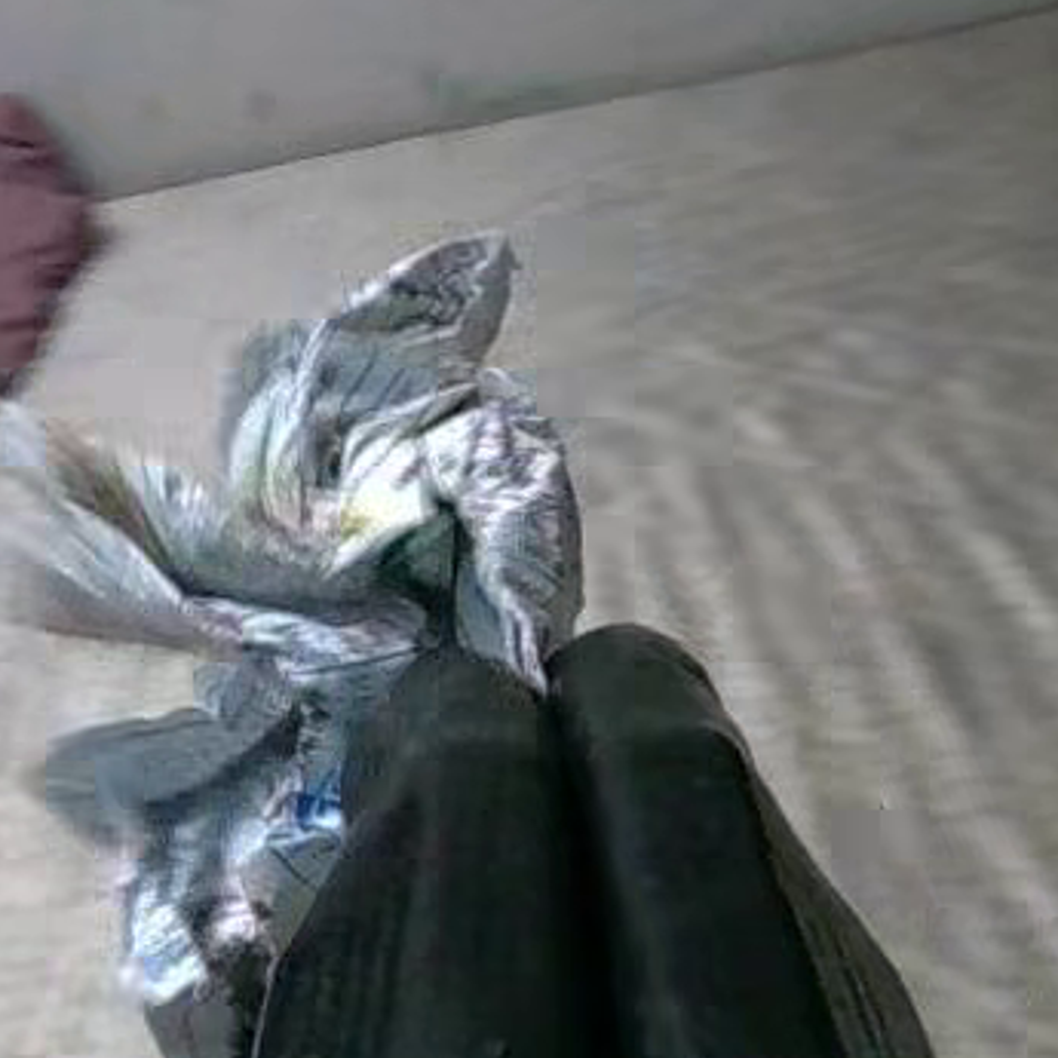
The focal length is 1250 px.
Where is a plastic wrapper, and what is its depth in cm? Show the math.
Position in the image: (394, 519)
Edge pixels: (53, 756), (573, 622)
Apparent span = √((573 - 53)² + (756 - 622)²) = 537 px
Physical span ≈ 5.4 cm
Distance = focal length × physical span / apparent span = 1250 × 5.4 / 537 = 12.6 cm
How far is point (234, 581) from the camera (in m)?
0.127
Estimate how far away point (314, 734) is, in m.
0.121
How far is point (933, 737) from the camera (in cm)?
55.6
